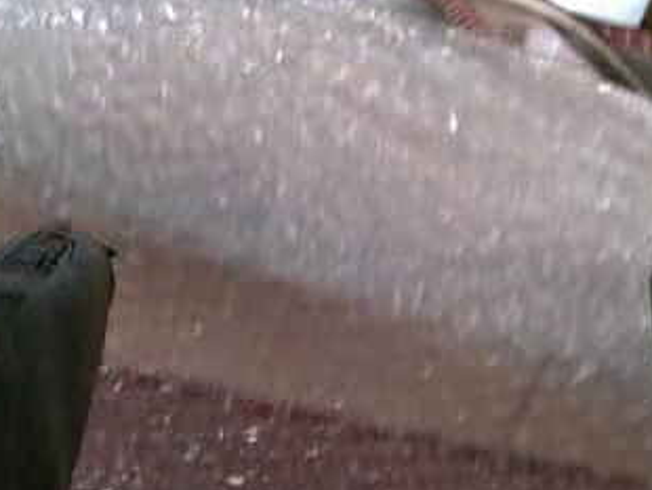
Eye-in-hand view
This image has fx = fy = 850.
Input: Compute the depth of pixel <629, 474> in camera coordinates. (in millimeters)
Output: Maybe 268 mm.
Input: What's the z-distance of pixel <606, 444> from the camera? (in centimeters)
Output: About 26.0 cm from the camera.
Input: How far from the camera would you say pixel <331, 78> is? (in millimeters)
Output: Looks like 271 mm.
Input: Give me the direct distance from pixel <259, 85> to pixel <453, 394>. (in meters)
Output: The distance is about 0.111 m.
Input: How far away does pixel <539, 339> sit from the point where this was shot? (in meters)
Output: Close to 0.238 m.
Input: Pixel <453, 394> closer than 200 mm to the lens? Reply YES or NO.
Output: NO
